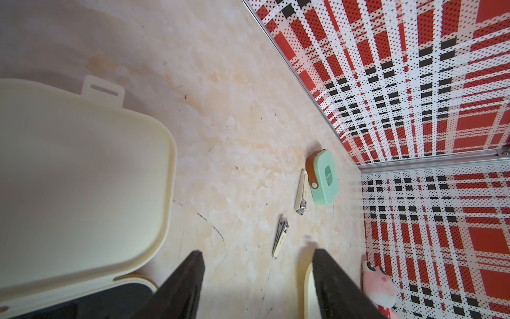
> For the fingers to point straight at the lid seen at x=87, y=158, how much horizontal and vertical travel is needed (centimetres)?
10.6 left, 3.7 up
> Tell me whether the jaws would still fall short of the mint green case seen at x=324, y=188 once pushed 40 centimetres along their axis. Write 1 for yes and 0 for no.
0
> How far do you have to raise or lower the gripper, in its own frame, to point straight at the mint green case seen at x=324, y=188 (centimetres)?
14.3 down
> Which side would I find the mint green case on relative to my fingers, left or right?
right
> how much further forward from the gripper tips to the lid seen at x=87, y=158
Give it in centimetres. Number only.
3.7
